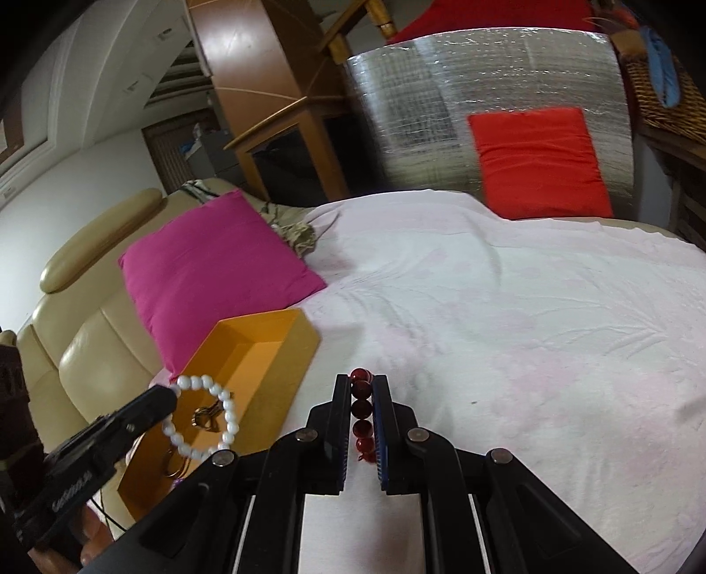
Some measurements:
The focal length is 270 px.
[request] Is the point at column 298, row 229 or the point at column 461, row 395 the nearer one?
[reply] the point at column 461, row 395
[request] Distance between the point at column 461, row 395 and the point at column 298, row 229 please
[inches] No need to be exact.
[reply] roughly 20 in
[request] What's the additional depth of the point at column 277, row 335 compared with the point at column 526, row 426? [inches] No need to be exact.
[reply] About 9 in further away.
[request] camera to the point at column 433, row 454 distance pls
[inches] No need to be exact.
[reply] Looks like 3 in.
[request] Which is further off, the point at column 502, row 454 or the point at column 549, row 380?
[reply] the point at column 549, row 380
